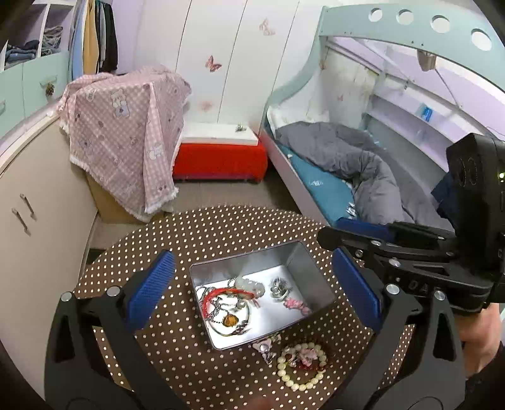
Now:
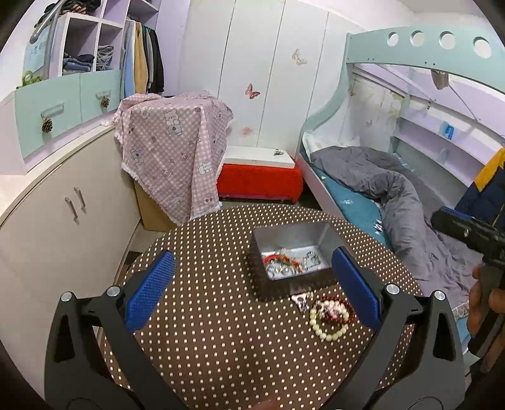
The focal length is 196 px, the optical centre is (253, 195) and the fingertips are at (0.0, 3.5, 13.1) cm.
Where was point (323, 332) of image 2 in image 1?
[296, 383]
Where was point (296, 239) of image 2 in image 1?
[256, 259]
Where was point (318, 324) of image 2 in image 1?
[288, 374]
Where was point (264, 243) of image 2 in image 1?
[213, 269]
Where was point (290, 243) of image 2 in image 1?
[249, 264]
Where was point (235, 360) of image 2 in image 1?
out of view
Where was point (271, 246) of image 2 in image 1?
[222, 272]
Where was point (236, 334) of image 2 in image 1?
[190, 392]
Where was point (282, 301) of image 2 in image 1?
[241, 349]
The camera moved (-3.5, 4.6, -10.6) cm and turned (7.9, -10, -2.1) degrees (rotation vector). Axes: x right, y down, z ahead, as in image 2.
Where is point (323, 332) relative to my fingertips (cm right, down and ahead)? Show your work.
Match in image 1: (296, 383)
Lens distortion: too large to triangulate
Depth by eye ≈ 20.9 cm
Right of the camera ≈ 9.8 cm
Down from the camera ≈ 19.3 cm
Offset = (right, down, depth) − fingertips = (9.8, 19.3, 20.9) − (0.0, 3.5, 13.1) = (9.8, 15.8, 7.8) cm
If I closed now, would that point be between the fingertips? no
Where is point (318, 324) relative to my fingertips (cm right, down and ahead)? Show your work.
Match in image 1: (288, 374)
Lens distortion: too large to triangulate
Depth by eye ≈ 22.1 cm
Right of the camera ≈ 9.2 cm
Down from the camera ≈ 18.3 cm
Offset = (right, down, depth) − fingertips = (9.2, 18.3, 22.1) − (0.0, 3.5, 13.1) = (9.2, 14.8, 9.0) cm
If I closed now, would that point be between the fingertips? no
